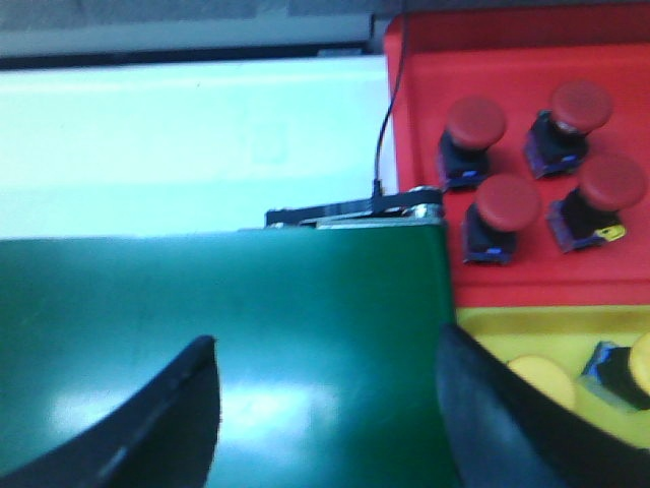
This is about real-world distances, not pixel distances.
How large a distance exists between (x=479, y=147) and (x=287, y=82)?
0.191m

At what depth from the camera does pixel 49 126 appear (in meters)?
0.436

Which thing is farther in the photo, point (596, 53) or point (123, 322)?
point (596, 53)

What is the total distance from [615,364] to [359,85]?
28.1 centimetres

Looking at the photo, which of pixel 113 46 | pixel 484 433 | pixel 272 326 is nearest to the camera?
pixel 484 433

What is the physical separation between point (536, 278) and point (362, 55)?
0.239 metres

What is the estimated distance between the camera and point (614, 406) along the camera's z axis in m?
0.315

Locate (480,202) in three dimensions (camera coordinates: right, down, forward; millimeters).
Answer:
(95, -18, 298)

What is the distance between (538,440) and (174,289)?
256 mm

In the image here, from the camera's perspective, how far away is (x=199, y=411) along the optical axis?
0.307 ft

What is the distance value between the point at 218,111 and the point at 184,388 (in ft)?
1.219

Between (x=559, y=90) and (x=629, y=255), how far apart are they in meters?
0.128

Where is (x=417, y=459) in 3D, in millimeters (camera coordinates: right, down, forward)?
(49, 115, 256)

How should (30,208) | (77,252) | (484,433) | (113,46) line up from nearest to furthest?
1. (484,433)
2. (77,252)
3. (30,208)
4. (113,46)

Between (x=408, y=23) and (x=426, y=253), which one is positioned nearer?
(x=426, y=253)

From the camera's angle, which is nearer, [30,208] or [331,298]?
[331,298]

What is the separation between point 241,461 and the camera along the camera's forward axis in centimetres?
26.1

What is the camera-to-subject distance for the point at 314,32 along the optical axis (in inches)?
16.85

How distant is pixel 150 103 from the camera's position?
438 millimetres

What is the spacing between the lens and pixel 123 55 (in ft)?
1.494

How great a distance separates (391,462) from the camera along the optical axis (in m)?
0.256

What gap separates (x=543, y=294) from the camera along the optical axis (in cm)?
32.0

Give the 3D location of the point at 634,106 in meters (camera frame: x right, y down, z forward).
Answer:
(0.248, -0.100, 0.400)
